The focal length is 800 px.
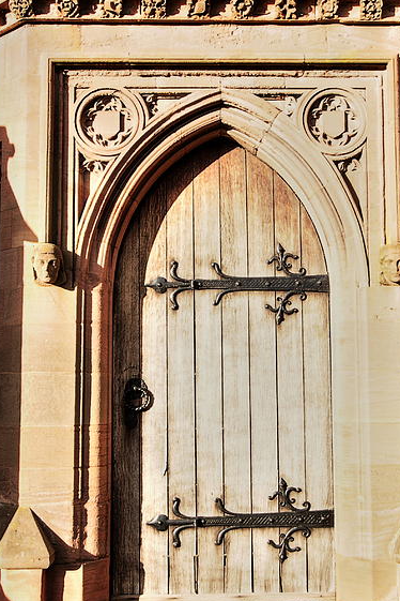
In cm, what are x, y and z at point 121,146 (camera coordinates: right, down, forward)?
(-49, -96, 498)

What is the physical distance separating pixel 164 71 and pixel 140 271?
4.14 ft

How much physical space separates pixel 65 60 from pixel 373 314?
2.44m

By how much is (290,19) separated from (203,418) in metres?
2.54

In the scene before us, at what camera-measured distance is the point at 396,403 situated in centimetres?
475

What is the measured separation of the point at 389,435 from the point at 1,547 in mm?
2359

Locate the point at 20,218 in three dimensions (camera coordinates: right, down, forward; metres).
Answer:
(-1.10, -0.51, 4.97)

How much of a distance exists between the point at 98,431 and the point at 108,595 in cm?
98

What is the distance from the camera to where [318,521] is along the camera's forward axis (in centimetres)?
496

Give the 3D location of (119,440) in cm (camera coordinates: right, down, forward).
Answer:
(-50, 87, 501)

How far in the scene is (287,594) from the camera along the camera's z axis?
4.91m

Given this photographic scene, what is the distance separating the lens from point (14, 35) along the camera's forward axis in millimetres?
5134

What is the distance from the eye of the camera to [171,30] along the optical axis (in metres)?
4.96

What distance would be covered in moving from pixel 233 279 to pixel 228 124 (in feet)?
3.20

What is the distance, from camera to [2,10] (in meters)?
5.16

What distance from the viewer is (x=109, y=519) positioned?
4902mm

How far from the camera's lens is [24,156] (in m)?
4.99

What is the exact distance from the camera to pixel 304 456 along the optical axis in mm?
5003
